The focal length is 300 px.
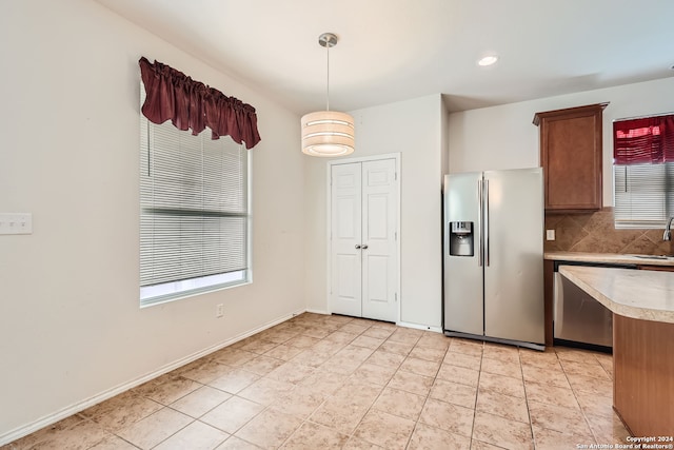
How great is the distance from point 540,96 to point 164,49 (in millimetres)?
3960

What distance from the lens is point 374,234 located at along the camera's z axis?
3.89m

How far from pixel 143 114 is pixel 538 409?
343cm

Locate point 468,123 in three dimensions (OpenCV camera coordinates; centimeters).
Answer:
(173, -133, 399)

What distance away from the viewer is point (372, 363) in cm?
268

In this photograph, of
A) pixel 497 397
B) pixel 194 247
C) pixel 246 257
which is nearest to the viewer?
pixel 497 397

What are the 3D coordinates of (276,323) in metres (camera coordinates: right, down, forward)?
(-0.75, 1.21, 3.73)

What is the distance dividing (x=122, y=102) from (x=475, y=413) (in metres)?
3.25

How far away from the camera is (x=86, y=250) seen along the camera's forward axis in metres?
2.03

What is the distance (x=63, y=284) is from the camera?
6.27ft

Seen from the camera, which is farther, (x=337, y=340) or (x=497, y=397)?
(x=337, y=340)

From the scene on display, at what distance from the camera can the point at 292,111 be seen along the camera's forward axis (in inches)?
159

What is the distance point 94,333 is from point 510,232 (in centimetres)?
360

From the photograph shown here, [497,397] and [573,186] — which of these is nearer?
[497,397]

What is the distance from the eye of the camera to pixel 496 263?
3111mm

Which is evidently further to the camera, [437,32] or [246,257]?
[246,257]

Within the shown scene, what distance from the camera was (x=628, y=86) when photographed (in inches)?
129

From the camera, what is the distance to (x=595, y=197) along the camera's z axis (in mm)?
3123

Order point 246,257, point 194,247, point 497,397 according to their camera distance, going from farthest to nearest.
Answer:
1. point 246,257
2. point 194,247
3. point 497,397

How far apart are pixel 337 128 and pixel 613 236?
132 inches

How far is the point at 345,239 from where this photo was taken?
407cm

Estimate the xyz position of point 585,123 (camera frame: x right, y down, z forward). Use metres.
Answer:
(2.60, -1.06, 3.17)

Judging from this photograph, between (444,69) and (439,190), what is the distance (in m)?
1.25
